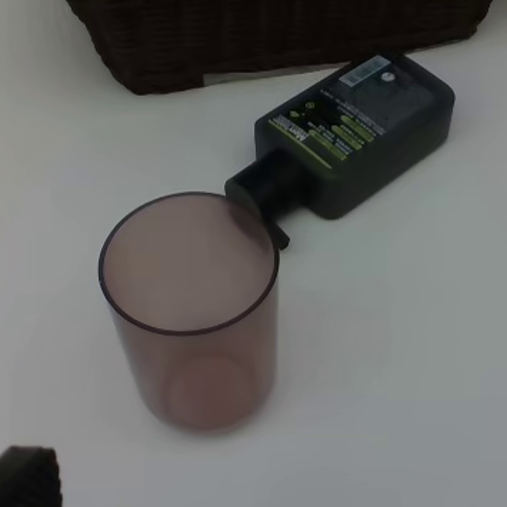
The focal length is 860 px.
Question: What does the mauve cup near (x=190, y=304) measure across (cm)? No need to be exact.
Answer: 6 cm

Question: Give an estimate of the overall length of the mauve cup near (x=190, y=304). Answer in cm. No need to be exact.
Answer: 11 cm

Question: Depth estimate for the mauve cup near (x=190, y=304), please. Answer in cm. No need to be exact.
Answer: 39 cm

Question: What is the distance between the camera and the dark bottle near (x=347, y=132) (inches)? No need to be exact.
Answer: 18 in

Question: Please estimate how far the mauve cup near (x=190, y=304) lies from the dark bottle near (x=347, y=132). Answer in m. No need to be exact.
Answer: 0.13 m

